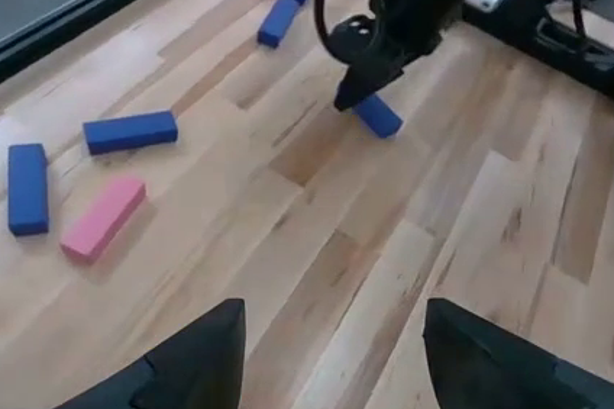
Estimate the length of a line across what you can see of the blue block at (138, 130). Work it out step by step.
Real size ≈ 7.4 cm
Opposite edges: (85, 139), (175, 124)
Size in the image = sqrt((175 - 85)^2 + (139 - 124)^2) = 91 px
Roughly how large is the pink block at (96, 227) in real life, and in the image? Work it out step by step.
Real size ≈ 7.8 cm
Opposite edges: (70, 257), (138, 180)
Size in the image = sqrt((138 - 70)^2 + (257 - 180)^2) = 103 px
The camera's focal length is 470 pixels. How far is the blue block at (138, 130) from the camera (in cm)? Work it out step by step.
Distance = focal length * real size / size in the image = 470 * 7.4 / 91 = 38.2 cm
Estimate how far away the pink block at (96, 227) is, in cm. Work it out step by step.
Distance = focal length * real size / size in the image = 470 * 7.8 / 103 = 35.6 cm
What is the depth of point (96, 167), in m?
0.39
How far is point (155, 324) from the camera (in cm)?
33.1
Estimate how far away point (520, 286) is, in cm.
41.0
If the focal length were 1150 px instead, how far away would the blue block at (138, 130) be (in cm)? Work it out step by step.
Distance = focal length * real size / size in the image = 1150 * 7.4 / 91 = 93.5 cm
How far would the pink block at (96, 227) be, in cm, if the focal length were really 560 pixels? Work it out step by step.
Distance = focal length * real size / size in the image = 560 * 7.8 / 103 = 42.4 cm
